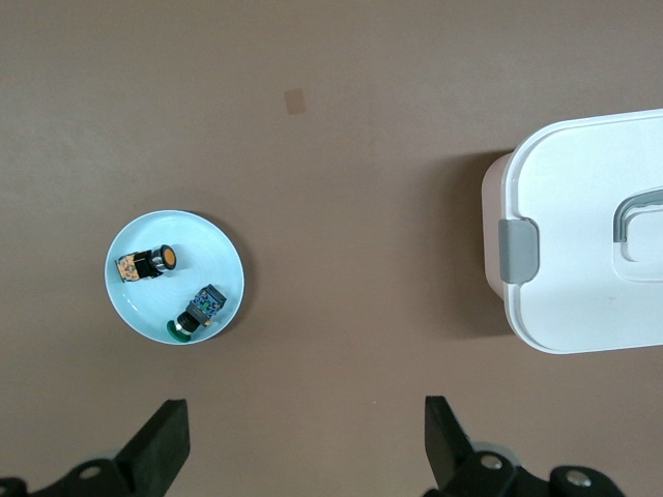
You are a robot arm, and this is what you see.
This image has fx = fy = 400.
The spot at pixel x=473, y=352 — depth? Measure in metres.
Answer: 0.573 metres.
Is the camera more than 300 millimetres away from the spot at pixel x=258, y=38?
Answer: Yes.
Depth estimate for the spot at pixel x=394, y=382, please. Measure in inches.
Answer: 22.9 inches.
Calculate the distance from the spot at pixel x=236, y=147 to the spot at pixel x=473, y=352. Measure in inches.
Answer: 17.0 inches.
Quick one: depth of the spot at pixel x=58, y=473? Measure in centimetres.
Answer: 60.4 centimetres.
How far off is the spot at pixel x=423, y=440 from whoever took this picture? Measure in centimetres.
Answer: 59.8 centimetres.
